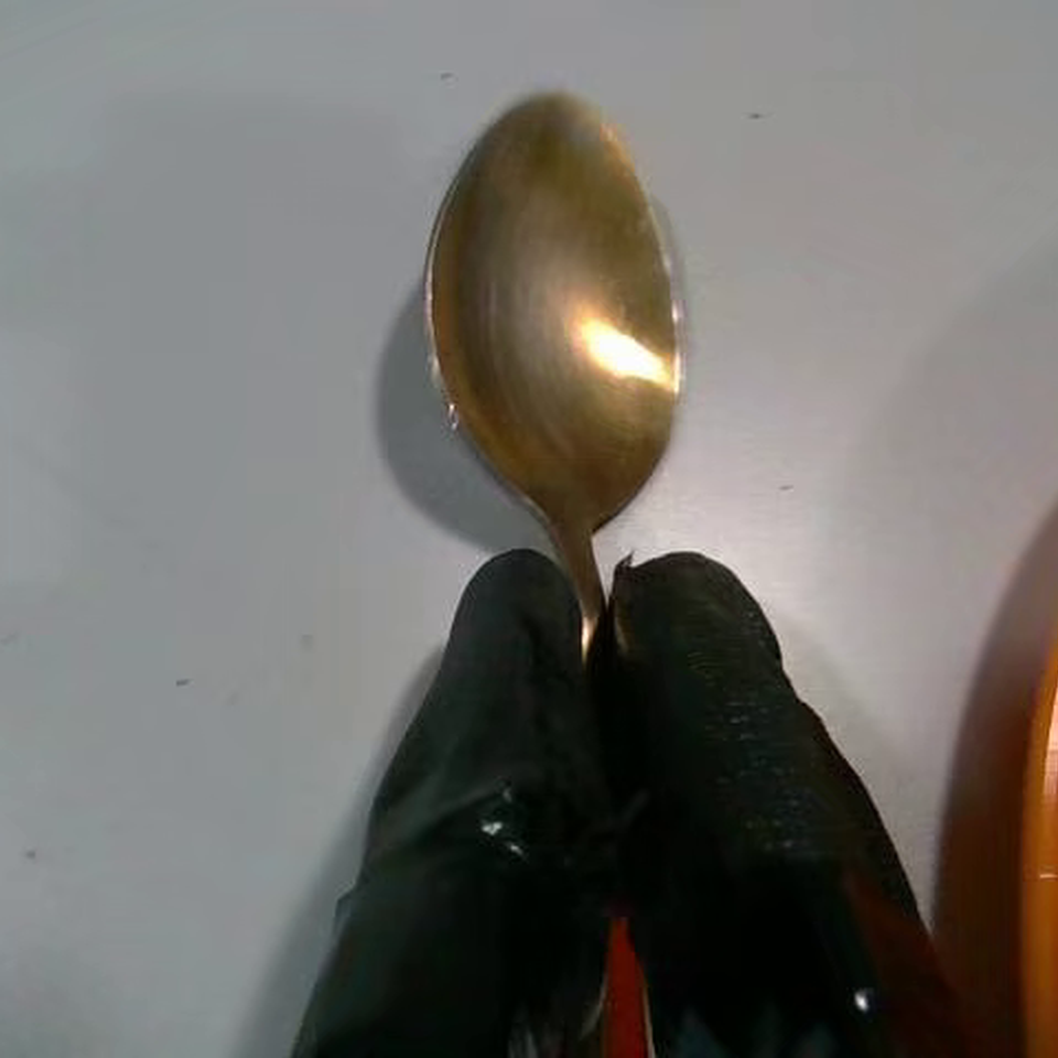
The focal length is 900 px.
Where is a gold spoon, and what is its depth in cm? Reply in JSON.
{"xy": [556, 296], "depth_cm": 10.8}
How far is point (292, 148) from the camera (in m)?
0.133
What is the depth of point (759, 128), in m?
0.138
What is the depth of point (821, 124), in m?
0.140
